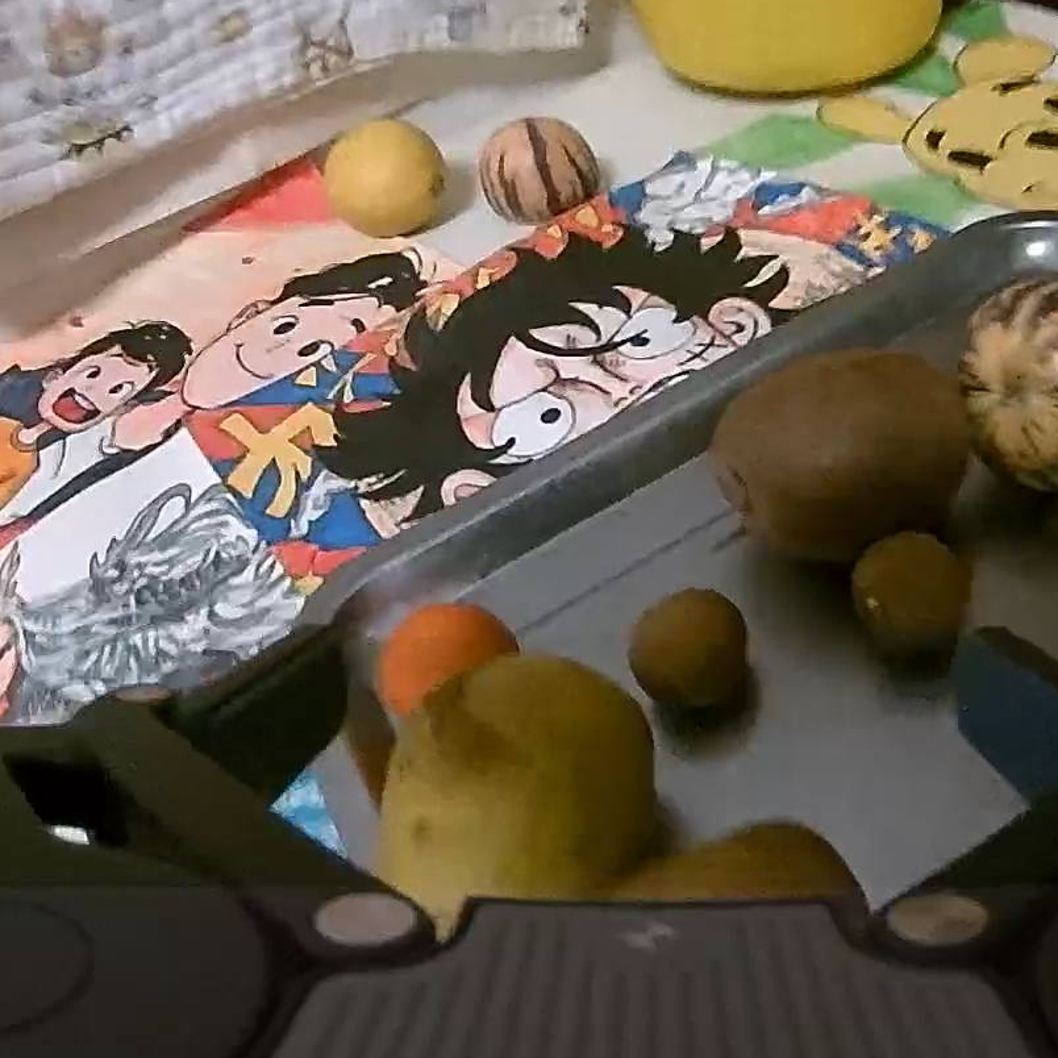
**Question:** When carrying the small brown fruit near (x=690, y=659) past obstacles, does the arm need less clearance than with the large brown fruit near (x=842, y=452)?
A. yes
B. no
**Answer:** A

**Question:** For someone facing the lens head-on, which arm, left or right, would have to reach across their body to touch the large brown fruit near (x=842, y=452)?
A. right
B. left
**Answer:** A

**Question:** Suppose the image is mirrored across its horizontal midline. Is the large brown fruit near (x=842, y=452) then right or left of centre?
A. right
B. left
**Answer:** A

